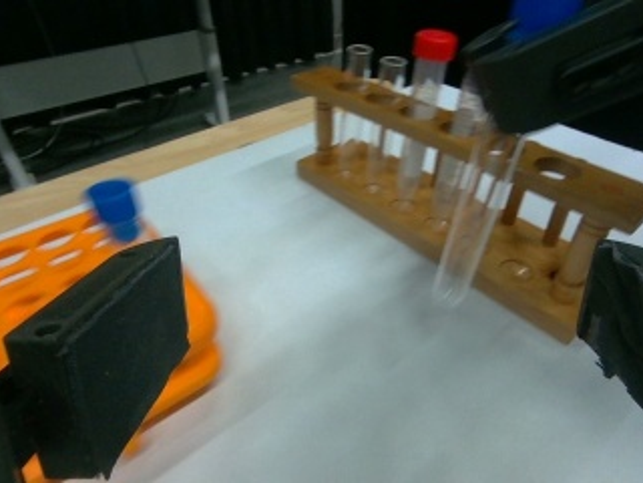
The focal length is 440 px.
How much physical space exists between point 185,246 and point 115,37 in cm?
182.3

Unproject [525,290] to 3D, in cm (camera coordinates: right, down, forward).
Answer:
(11.7, 2.8, 24.3)

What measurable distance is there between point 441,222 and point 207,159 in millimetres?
220

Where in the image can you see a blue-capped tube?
(477, 216)

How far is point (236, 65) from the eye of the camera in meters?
2.227

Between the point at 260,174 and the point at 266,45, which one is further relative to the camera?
the point at 266,45

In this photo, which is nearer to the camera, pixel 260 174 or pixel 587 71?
pixel 587 71

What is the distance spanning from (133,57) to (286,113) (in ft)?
4.178

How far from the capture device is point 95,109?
197.2 centimetres

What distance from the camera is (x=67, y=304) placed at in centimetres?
6.5

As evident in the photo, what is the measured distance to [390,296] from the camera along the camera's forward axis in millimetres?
264

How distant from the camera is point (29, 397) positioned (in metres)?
0.059

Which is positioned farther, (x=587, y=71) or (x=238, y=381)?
(x=238, y=381)

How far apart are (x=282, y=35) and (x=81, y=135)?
1127mm

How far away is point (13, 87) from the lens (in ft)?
4.534

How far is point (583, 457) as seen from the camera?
0.186 meters

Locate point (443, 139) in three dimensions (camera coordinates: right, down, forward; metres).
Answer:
(0.068, -0.057, 0.240)

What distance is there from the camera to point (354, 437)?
0.648 ft
